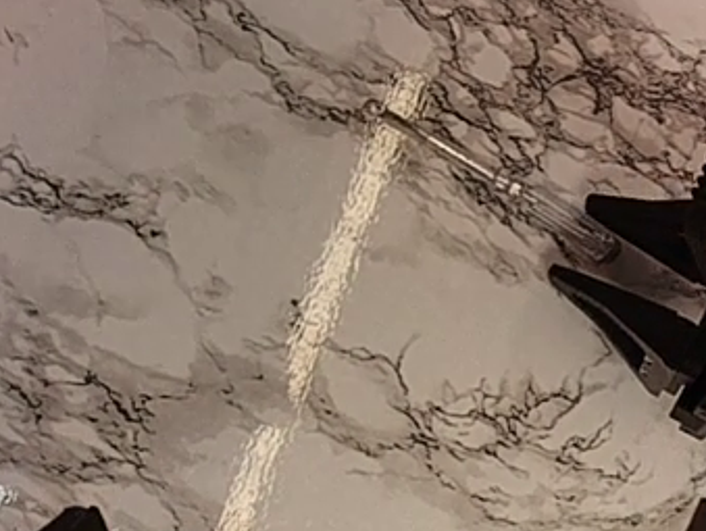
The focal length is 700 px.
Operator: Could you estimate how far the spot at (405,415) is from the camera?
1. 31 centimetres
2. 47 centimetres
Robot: 1
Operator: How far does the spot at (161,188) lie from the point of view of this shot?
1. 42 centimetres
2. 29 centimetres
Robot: 2
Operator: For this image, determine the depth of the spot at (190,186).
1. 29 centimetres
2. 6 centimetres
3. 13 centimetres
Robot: 1
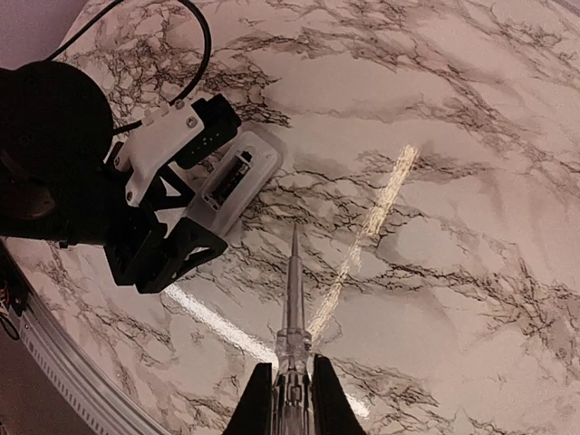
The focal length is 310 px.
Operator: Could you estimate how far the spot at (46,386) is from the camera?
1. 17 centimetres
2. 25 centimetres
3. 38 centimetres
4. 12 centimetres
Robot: 3
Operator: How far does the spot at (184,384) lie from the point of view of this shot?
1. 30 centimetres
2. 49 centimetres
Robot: 1
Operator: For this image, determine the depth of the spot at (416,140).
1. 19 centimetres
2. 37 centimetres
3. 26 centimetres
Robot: 3
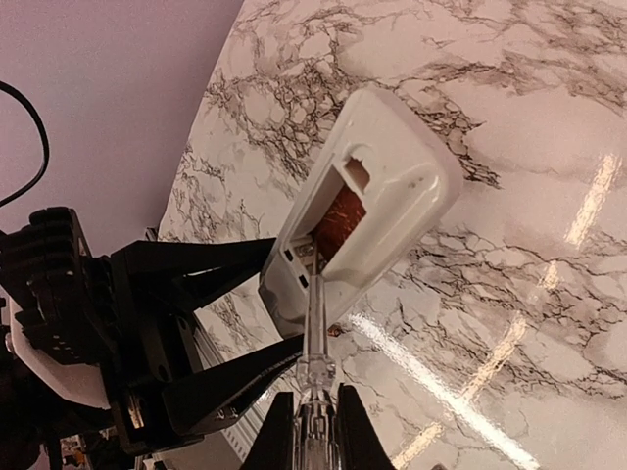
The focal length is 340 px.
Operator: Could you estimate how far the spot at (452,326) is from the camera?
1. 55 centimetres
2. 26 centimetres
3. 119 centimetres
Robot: 2
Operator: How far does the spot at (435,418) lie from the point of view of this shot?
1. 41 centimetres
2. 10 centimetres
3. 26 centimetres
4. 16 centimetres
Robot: 3
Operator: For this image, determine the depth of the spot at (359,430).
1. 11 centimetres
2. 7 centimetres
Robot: 2
